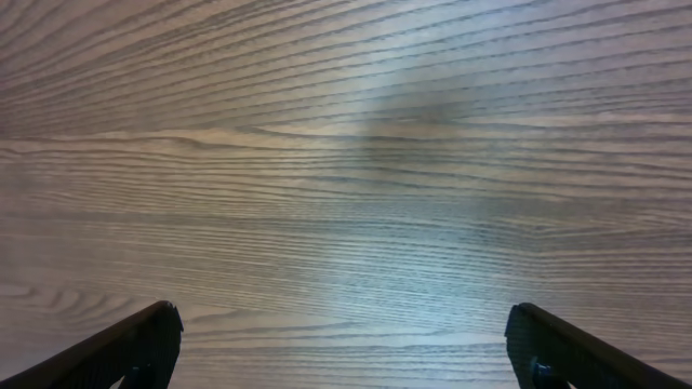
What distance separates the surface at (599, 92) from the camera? Approximately 20.3cm.
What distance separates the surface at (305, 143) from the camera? Approximately 25.6cm.
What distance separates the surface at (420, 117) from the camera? Approximately 23.2cm.
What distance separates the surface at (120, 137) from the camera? Approximately 29.4cm.
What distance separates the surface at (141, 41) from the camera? Approximately 26.4cm.
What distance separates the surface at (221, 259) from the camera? Approximately 30.7cm.
